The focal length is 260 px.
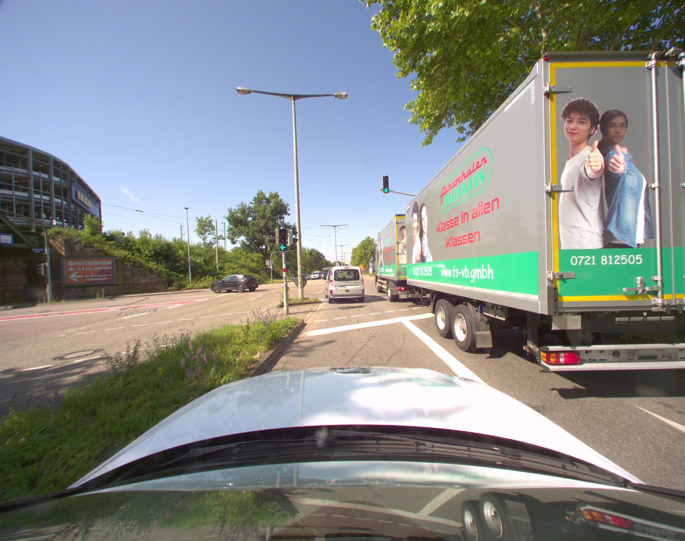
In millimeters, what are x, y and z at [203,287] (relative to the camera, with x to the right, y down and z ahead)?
(-18346, 2333, 32728)

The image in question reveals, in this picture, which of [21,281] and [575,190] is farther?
[21,281]

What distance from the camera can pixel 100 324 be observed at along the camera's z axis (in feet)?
33.4

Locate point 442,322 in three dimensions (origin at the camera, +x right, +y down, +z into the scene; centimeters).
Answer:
(220, 121, 592)

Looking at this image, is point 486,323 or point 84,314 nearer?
point 486,323

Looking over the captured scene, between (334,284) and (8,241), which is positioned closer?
(334,284)

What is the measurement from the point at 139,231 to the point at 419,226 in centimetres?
4065

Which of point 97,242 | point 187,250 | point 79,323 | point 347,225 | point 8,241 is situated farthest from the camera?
point 347,225

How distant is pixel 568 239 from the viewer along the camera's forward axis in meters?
2.46

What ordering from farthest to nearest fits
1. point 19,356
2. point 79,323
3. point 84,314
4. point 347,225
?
1. point 347,225
2. point 84,314
3. point 79,323
4. point 19,356

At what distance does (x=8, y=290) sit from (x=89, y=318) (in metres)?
22.5

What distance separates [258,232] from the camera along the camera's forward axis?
56.9 m

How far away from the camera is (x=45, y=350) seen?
6.21 m

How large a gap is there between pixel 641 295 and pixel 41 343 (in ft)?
41.3

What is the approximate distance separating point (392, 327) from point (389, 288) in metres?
5.97

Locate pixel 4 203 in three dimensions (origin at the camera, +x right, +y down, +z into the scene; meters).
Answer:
(-67.26, -12.77, 50.36)

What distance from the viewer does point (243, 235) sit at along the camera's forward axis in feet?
190

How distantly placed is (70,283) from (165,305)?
63.6 ft

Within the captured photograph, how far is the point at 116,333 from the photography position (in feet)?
26.2

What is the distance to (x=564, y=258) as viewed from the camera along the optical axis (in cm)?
251

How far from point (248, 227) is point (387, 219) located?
5589 centimetres

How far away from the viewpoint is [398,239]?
10222mm

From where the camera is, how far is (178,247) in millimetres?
36947
